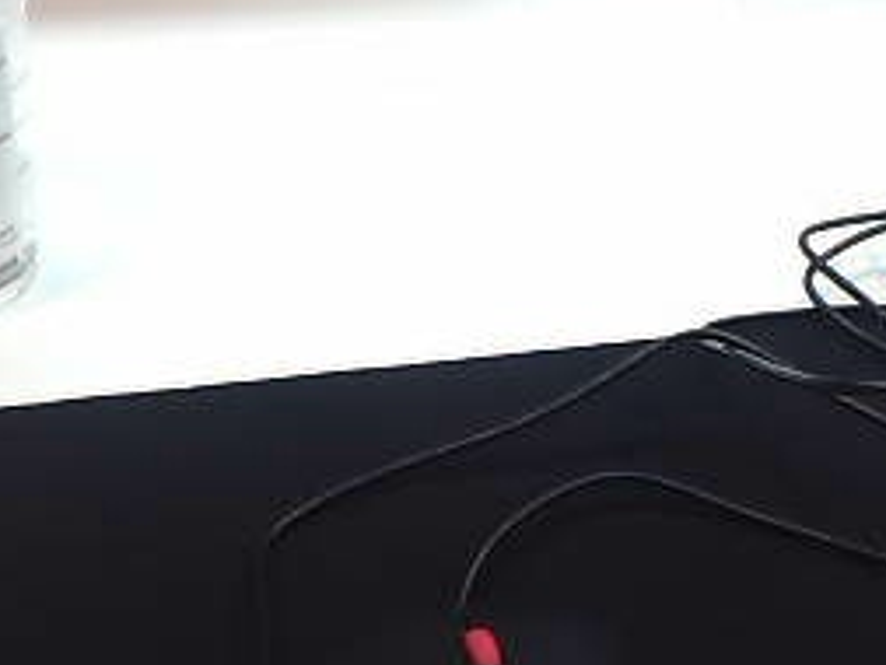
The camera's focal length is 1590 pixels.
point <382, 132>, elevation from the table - 0 mm.
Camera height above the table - 240 mm.
